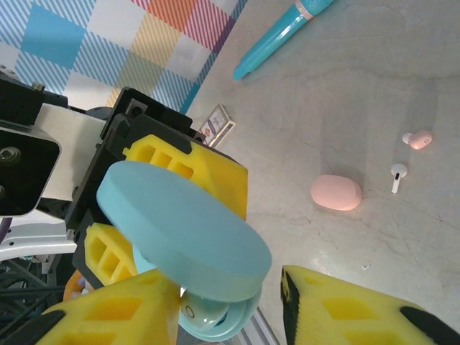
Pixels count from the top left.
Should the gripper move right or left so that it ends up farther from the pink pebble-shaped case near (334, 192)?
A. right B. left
B.
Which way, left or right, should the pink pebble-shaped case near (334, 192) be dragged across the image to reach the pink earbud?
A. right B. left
A.
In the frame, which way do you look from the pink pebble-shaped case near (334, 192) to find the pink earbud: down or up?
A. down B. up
B.
